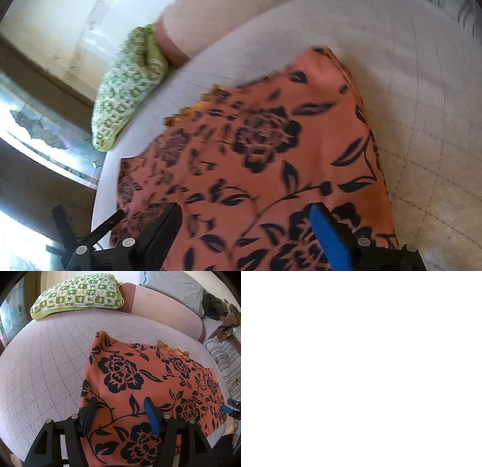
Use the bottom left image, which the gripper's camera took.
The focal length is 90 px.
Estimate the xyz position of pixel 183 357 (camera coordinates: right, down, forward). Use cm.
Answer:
(21.8, -5.6, 25.8)

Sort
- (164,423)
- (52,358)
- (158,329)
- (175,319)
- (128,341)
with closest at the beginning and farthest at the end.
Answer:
(164,423), (52,358), (128,341), (158,329), (175,319)

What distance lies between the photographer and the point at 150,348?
0.231 m

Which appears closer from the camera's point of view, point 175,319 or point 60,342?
point 60,342

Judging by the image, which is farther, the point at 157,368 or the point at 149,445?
the point at 157,368

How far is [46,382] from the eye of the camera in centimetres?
14.6

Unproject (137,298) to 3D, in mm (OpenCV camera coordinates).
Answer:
(112, -486, 445)

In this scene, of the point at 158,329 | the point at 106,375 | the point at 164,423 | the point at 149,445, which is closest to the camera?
the point at 164,423

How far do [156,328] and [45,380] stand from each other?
482mm

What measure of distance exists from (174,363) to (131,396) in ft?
0.557

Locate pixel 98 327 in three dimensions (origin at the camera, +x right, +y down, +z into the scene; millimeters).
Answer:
(-74, -161, 288)

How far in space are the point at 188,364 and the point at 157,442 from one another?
0.844ft

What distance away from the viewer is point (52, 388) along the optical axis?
5.64 inches

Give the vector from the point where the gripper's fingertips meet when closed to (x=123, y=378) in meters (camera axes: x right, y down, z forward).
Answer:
(0.005, -0.028, 0.019)

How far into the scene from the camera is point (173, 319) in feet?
1.646

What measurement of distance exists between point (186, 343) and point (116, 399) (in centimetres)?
51.4

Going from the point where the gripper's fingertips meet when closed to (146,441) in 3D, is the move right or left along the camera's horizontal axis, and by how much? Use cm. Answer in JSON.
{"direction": "right", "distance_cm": 3.5}

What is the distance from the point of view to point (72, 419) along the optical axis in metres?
0.070

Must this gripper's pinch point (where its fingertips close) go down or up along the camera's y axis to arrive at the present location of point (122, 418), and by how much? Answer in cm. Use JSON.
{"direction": "down", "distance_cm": 2.3}

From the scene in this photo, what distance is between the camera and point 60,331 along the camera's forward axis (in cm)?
24.7

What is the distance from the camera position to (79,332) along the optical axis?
0.837ft

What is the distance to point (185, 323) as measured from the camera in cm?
50.8

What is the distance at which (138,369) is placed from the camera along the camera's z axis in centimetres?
17.2

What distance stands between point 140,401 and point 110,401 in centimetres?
4.6

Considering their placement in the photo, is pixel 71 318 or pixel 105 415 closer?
pixel 105 415

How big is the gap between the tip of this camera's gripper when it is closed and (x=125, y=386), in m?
0.022
